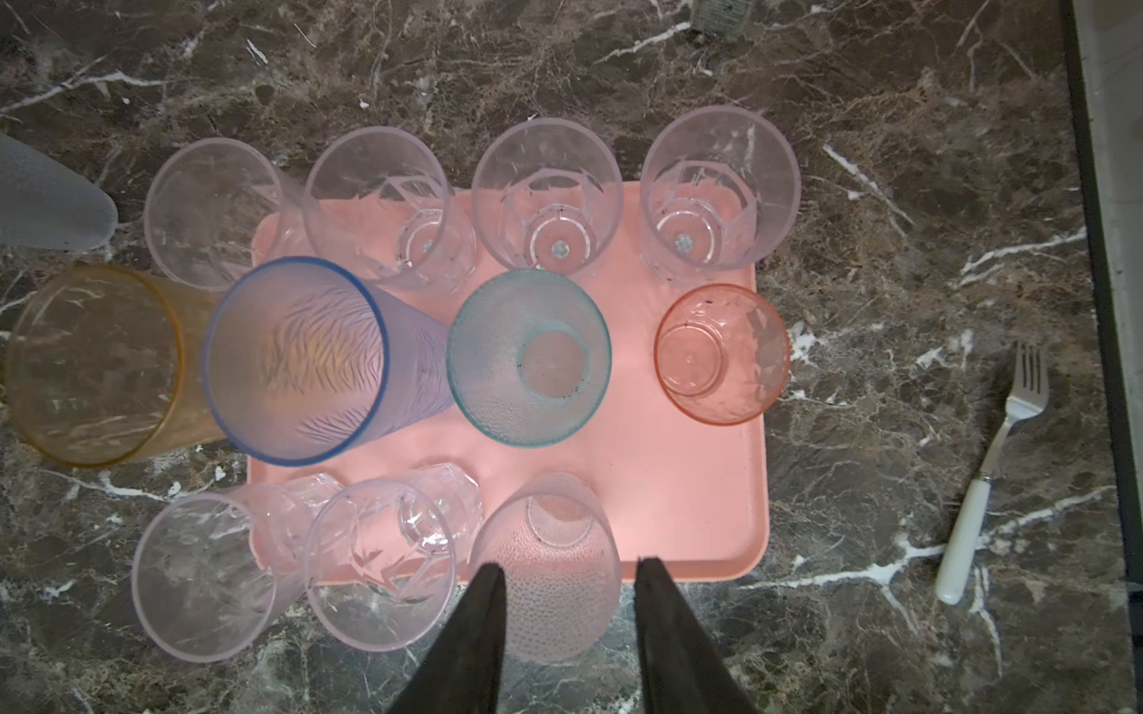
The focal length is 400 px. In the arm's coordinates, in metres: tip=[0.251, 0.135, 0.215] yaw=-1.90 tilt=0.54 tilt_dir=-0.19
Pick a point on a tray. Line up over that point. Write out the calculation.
Tray: at (676, 474)
Where the gripper would land: (590, 446)
Error right in the picture ~ 0.062 m
Error up in the picture ~ -0.019 m
Picture right, in the arm's axes = (cos(yaw), sin(yaw)) = (cos(-1.90), sin(-1.90)) = (-0.323, -0.946)
Picture up, in the arm's axes = (-sin(yaw), cos(yaw)) = (0.946, -0.323)
Move = error right * picture right + error up * picture up = 0.062 * (-0.323, -0.946) + (-0.019) * (0.946, -0.323) = (-0.038, -0.053) m
New position = tip + move = (0.251, 0.135) + (-0.038, -0.053) = (0.213, 0.082) m
Distance to move = sqrt((-0.038)**2 + (-0.053)**2) = 0.065 m
Already lined up (within 0.02 m)? 0.065 >= 0.02, so no
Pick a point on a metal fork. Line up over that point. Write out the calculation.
Metal fork: at (1026, 403)
Where the gripper would land: (590, 446)
Error right in the picture ~ 0.298 m
Error up in the picture ~ 0.029 m
Picture right, in the arm's axes = (cos(yaw), sin(yaw)) = (cos(-1.90), sin(-1.90)) = (-0.323, -0.946)
Picture up, in the arm's axes = (-sin(yaw), cos(yaw)) = (0.946, -0.323)
Move = error right * picture right + error up * picture up = 0.298 * (-0.323, -0.946) + 0.029 * (0.946, -0.323) = (-0.069, -0.291) m
New position = tip + move = (0.251, 0.135) + (-0.069, -0.291) = (0.182, -0.156) m
Distance to move = sqrt((-0.069)**2 + (-0.291)**2) = 0.299 m
Already lined up (within 0.02 m)? 0.299 >= 0.02, so no
